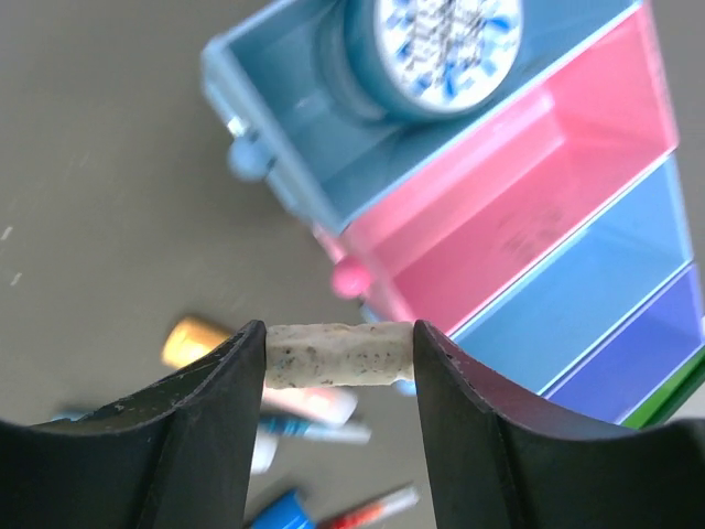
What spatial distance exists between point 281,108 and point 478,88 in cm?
9.3

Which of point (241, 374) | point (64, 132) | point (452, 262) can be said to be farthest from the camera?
point (452, 262)

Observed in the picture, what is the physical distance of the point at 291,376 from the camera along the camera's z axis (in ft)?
0.437

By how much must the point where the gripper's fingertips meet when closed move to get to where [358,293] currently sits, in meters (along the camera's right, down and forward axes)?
(0.007, -0.008, 0.061)

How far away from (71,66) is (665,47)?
0.352m

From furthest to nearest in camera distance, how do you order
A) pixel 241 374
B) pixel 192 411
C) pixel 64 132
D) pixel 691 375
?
pixel 691 375
pixel 64 132
pixel 241 374
pixel 192 411

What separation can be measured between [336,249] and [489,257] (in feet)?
0.268

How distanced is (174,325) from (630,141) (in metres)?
0.258

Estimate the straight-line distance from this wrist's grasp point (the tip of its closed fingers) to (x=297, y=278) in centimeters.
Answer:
9.7

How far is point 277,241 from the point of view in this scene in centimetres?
23.0

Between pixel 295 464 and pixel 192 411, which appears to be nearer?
pixel 192 411

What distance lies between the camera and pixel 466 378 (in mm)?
91

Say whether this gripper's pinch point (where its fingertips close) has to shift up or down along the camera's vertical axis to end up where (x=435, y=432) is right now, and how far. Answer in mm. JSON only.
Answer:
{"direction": "down", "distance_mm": 20}

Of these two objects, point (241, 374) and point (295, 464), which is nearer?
point (241, 374)

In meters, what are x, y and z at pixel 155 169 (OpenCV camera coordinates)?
(-0.091, -0.046, 0.199)

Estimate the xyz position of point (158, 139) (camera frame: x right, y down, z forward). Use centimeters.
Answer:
(-8.9, -5.9, 19.6)

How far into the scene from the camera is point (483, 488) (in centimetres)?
7.0

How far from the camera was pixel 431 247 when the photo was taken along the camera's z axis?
0.858 feet

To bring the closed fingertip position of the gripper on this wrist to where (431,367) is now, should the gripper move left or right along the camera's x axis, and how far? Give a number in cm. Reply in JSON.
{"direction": "right", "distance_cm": 2.4}

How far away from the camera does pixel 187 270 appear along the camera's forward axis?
0.715ft

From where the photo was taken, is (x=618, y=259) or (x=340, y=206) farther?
(x=618, y=259)

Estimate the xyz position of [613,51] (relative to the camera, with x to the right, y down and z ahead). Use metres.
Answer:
(0.125, -0.104, 0.204)

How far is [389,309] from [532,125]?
158 millimetres

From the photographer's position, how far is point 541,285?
289 millimetres

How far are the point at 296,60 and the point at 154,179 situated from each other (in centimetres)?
8.7

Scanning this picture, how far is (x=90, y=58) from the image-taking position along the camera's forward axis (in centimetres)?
17.8

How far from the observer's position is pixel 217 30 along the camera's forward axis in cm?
19.1
